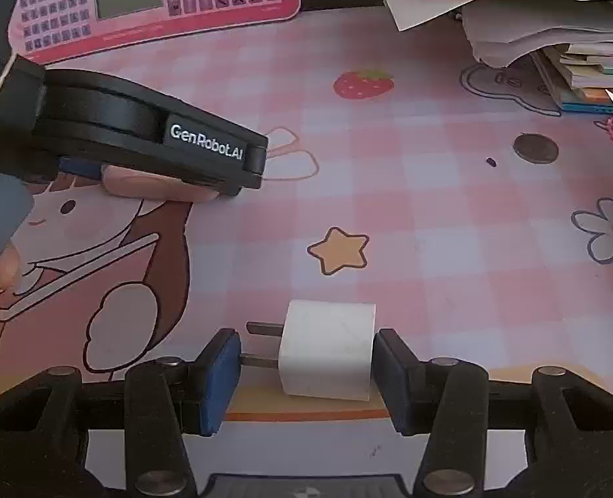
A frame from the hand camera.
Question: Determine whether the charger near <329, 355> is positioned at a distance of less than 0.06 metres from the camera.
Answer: No.

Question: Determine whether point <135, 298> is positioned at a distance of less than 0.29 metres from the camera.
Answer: Yes.

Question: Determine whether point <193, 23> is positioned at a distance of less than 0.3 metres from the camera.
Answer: No.

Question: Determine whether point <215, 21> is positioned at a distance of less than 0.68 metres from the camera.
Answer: Yes.

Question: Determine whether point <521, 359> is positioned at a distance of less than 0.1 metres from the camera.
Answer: No.

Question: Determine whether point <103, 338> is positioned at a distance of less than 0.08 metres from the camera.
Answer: No.

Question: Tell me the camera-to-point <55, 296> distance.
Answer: 0.209 metres.

